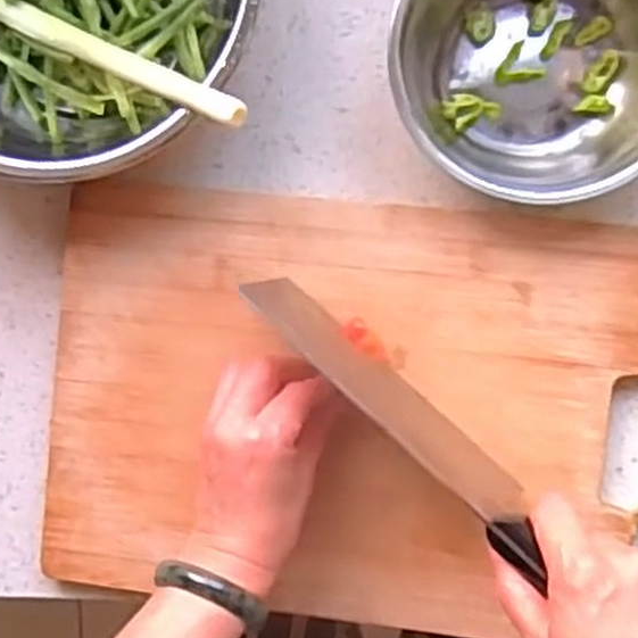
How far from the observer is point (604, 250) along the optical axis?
544 millimetres

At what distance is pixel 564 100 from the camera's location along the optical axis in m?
0.557

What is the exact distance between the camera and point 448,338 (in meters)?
0.553

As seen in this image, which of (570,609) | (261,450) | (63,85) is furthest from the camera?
(63,85)

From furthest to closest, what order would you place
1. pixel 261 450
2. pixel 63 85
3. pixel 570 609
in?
pixel 63 85, pixel 261 450, pixel 570 609

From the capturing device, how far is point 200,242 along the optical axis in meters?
0.550

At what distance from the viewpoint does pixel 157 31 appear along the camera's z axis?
541 mm

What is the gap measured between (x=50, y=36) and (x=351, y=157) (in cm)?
19.4

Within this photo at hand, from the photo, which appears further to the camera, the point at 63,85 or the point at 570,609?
the point at 63,85

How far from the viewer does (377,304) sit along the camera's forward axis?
555 millimetres

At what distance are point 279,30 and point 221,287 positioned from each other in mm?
164

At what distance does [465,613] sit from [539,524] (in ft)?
0.468

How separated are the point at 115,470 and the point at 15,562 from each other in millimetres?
100

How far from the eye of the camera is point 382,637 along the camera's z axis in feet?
3.611

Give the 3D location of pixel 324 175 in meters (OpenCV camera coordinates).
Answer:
(0.002, -0.089, 0.567)

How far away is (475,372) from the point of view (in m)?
0.554

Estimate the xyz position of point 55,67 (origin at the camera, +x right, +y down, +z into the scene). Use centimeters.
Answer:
(-16.0, -15.3, 53.4)

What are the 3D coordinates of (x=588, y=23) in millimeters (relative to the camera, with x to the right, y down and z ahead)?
(157, -174, 551)

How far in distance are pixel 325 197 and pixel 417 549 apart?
8.88 inches

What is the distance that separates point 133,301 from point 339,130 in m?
0.170

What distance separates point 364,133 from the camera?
22.24 inches

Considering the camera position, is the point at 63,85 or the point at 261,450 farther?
the point at 63,85

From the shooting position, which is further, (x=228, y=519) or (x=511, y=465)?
(x=511, y=465)
